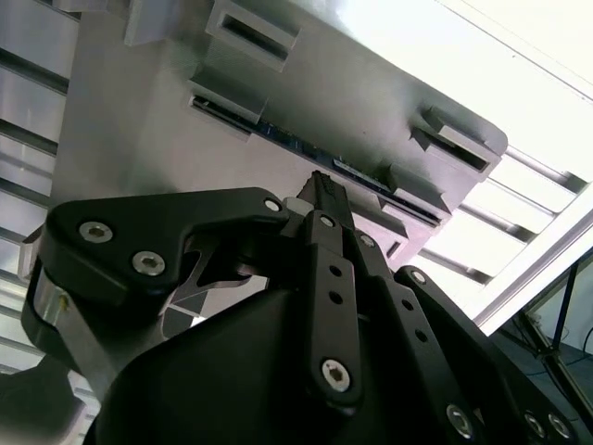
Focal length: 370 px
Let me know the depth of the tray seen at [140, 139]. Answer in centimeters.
19.9

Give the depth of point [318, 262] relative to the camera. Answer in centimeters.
9.6

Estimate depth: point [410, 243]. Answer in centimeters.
22.6

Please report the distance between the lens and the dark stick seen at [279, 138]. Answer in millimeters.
176

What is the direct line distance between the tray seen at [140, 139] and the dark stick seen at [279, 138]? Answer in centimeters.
8.0

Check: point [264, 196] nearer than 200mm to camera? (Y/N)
Y

